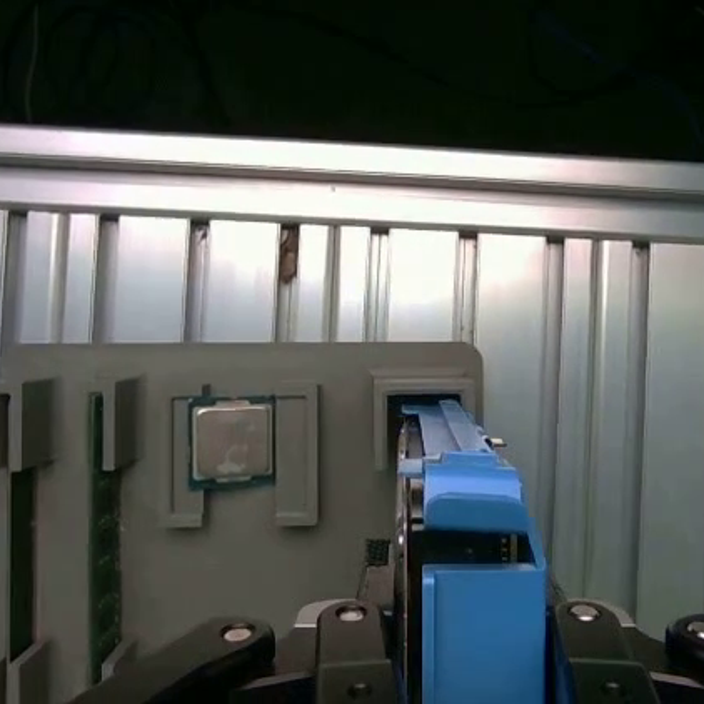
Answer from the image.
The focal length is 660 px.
the processor chip grasp width: 3.2 cm
the grey parts holder depth (from camera): 27.8 cm
camera-to-processor chip distance: 27.4 cm
straight-line distance the grey parts holder at [115, 554] to the processor chip at [231, 429]: 7.4 cm
